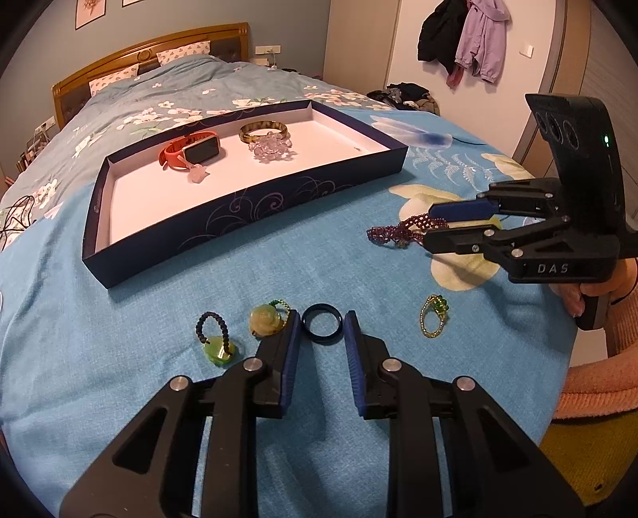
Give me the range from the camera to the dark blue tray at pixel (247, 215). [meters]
0.167 meters
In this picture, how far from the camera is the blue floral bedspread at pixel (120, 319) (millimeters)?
111 millimeters
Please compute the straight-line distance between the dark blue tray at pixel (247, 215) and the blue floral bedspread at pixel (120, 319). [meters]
0.115 meters
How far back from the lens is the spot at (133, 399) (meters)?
0.083 meters
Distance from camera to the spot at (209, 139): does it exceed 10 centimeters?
Yes
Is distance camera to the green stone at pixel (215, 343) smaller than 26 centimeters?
Yes
